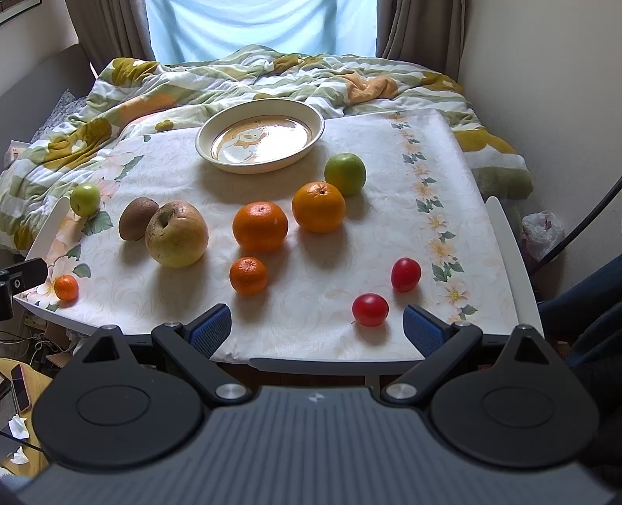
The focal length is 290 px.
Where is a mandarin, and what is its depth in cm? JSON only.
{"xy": [248, 275], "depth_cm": 26.3}
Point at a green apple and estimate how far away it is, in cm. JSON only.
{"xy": [345, 173], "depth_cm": 33.5}
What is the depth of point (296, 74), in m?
1.042
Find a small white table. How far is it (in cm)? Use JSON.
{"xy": [512, 272], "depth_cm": 26.1}
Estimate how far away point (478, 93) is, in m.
1.015
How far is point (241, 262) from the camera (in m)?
0.270
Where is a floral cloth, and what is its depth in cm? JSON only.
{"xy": [350, 241], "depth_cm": 31.8}
